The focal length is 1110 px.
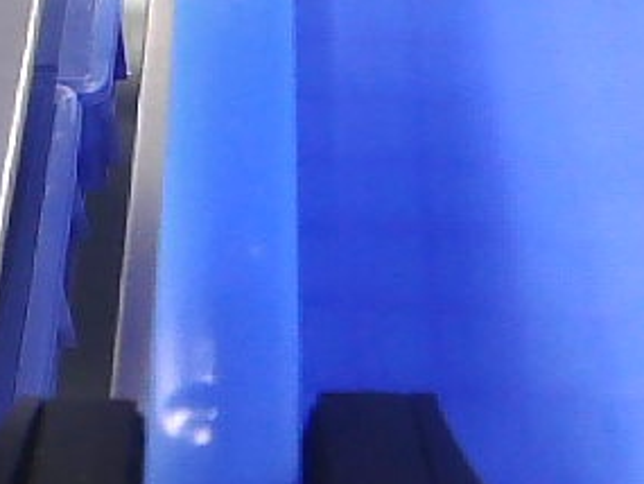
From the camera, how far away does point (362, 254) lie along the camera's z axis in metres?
0.306

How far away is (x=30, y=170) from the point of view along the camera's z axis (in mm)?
337

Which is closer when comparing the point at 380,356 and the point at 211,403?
the point at 211,403

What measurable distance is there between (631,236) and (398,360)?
7.4 cm

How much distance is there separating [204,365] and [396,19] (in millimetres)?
240

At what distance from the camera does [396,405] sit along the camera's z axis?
10.6 cm

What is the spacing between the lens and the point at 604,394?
0.294m

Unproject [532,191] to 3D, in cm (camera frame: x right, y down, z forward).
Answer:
(5.7, -1.4, 31.5)

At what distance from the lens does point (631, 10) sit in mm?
342

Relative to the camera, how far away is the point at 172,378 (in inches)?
4.35

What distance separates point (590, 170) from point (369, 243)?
0.215ft

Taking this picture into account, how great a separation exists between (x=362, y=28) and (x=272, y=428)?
24.2cm

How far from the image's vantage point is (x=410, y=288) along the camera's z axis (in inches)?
11.85

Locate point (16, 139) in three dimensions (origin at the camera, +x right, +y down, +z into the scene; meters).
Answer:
(-0.095, -0.032, 0.339)

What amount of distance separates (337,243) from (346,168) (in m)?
0.023

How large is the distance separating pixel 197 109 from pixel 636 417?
0.191m

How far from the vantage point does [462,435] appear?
11.19 inches

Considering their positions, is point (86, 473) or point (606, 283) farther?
point (606, 283)

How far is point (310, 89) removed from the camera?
325mm

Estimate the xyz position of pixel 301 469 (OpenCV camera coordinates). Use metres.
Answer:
(-0.002, 0.021, 0.104)

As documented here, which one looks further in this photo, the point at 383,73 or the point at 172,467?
the point at 383,73
